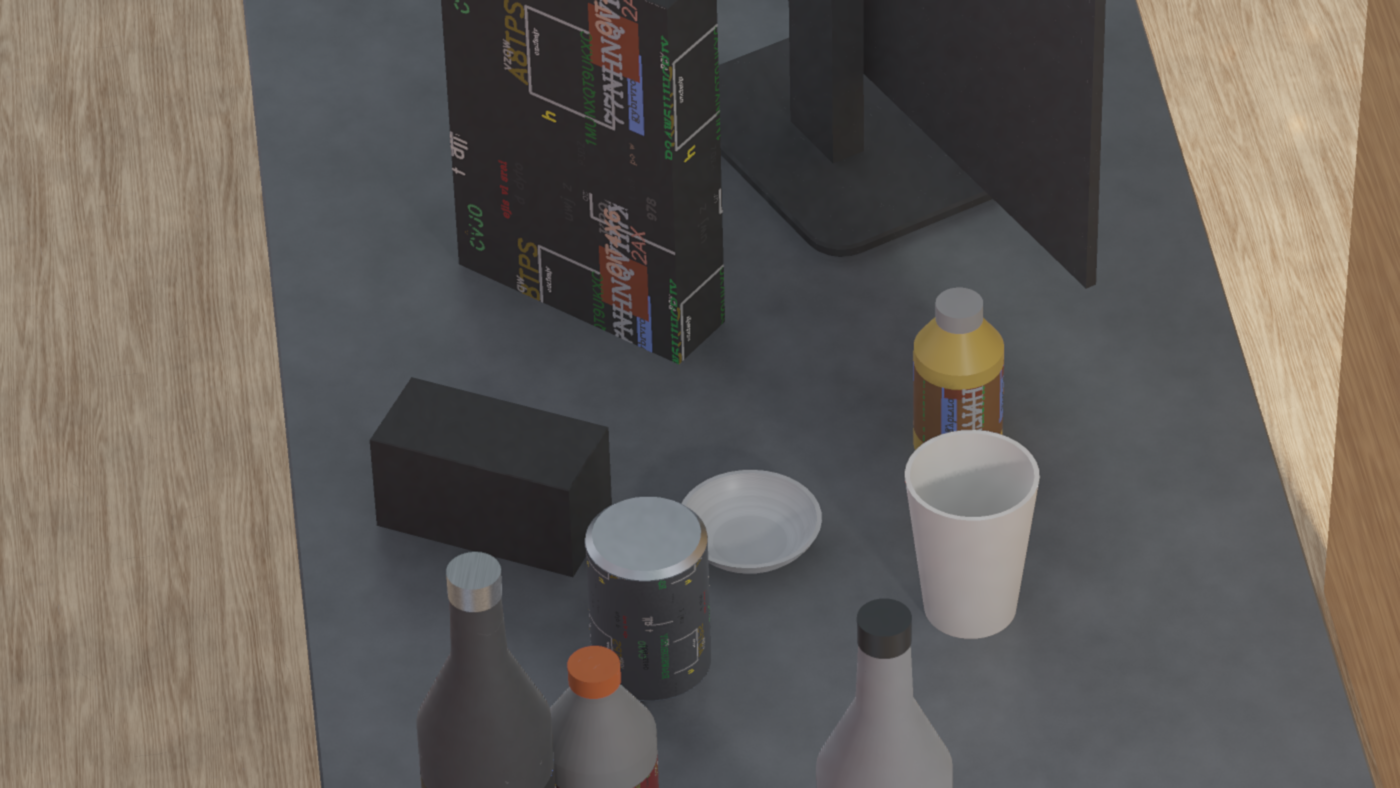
How far away does the bottle at pixel [957, 370] sit from the point where this was shot? Tell me briefly.

About 341 cm.

How far away does the cup at pixel [971, 528] sit from the point where this was shot? Tell me briefly.

Approximately 328 cm.

How far off is the can at pixel [651, 594] from whoever took this picture? Tell me briefly.

Approximately 325 cm.

Find the depth of the box at pixel [490, 475]. Tell me briefly.

Roughly 337 cm from the viewpoint.

How much more distant than pixel [412, 515] is pixel [207, 682]? Tell me briefly.

103 cm more distance.

Distance of the bottle at pixel [957, 370] relative to the box at pixel [490, 475]? Tell me briefly.

Approximately 30 cm.

